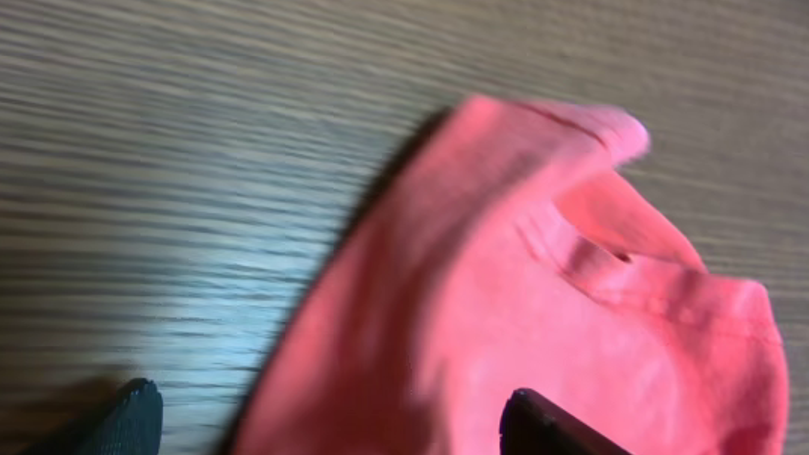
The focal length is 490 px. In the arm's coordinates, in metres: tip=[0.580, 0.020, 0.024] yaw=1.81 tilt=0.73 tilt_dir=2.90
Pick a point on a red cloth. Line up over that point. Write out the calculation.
Red cloth: pixel (512, 278)
Spot straight below the gripper: (296, 391)
Error right in the image: about 0.059 m
Error up in the image: about 0.029 m
Image right, in the arm's axes = (cos(yaw), sin(yaw)) = (cos(1.81), sin(1.81)) = (-0.237, 0.972)
Image up, in the arm's axes = (-sin(yaw), cos(yaw)) = (-0.972, -0.237)
Move = error right * image right + error up * image up = 0.059 * (-0.237, 0.972) + 0.029 * (-0.972, -0.237) = (-0.042, 0.050) m
Goal = tip + move = (0.580, 0.020) + (-0.042, 0.050) = (0.538, 0.070) m
Distance to move = sqrt((-0.042)^2 + 0.050^2) = 0.065 m
Lined up before moving (within 0.02 m)? 0.065 >= 0.02, so no
